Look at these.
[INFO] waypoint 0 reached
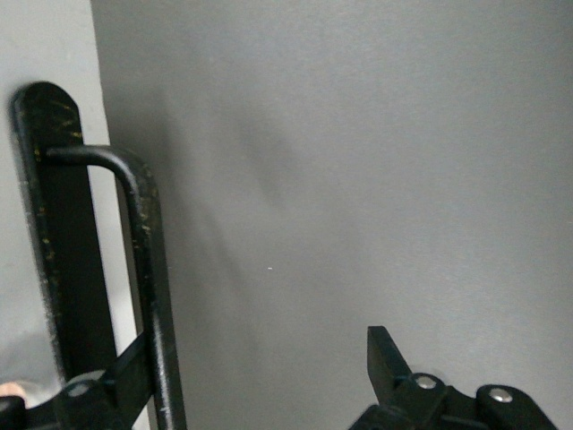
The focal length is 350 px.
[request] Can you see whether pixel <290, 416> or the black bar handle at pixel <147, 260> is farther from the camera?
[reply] Pixel <290, 416>
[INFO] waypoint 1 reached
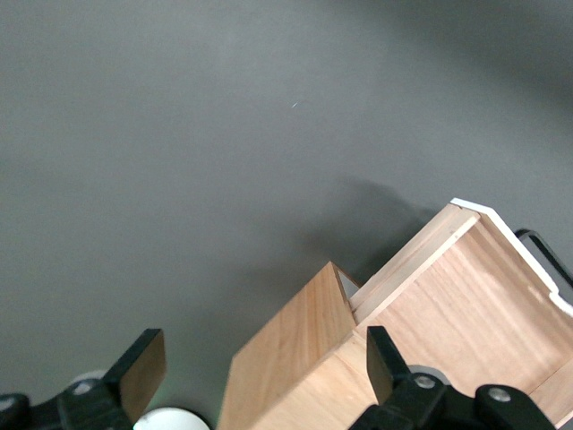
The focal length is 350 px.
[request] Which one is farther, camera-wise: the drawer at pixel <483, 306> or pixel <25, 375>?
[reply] Pixel <25, 375>
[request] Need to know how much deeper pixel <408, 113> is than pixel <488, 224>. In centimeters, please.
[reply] 11.9 cm
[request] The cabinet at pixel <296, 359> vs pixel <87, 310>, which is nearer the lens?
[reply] The cabinet at pixel <296, 359>
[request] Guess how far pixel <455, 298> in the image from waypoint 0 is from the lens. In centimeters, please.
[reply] 27.3 cm
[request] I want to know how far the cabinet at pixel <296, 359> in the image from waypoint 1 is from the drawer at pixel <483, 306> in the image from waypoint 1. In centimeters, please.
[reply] 27.4 cm
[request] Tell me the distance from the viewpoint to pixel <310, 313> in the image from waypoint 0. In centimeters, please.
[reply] 28.6 cm
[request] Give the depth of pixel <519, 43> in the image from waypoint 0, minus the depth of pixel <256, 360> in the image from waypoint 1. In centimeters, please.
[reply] -30.4 cm
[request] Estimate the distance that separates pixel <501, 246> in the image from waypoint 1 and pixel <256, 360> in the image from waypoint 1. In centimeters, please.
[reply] 38.0 cm
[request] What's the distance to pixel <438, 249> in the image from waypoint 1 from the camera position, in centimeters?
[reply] 40.4 cm
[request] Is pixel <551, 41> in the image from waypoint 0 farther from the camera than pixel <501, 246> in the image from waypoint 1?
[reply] No
